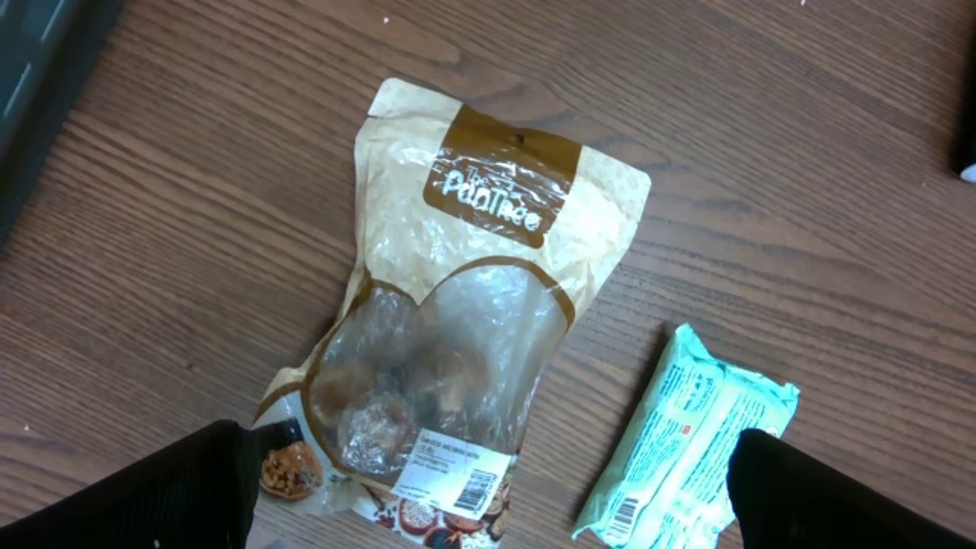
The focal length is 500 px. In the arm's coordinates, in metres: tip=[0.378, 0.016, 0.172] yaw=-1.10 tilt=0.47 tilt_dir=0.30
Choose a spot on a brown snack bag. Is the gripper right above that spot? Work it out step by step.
Brown snack bag: at (456, 305)
Where the gripper would land: (461, 347)
Gap right in the image ≈ -0.002 m
Gap up in the image ≈ 0.020 m
Image right, in the arm's axes = (cos(yaw), sin(yaw)) = (cos(-1.10), sin(-1.10)) = (0.454, -0.891)
Image up, in the arm's axes = (-sin(yaw), cos(yaw)) = (0.891, 0.454)
Move = gap right × image right + gap up × image up = -0.002 × (0.454, -0.891) + 0.020 × (0.891, 0.454) = (0.017, 0.011) m
Target = tip + move = (0.378, 0.016) + (0.017, 0.011) = (0.395, 0.027) m
Length of the move = √(0.017² + 0.011²) = 0.02025 m
Lined up (within 0.02 m)? 0.02025 ≥ 0.02, so no
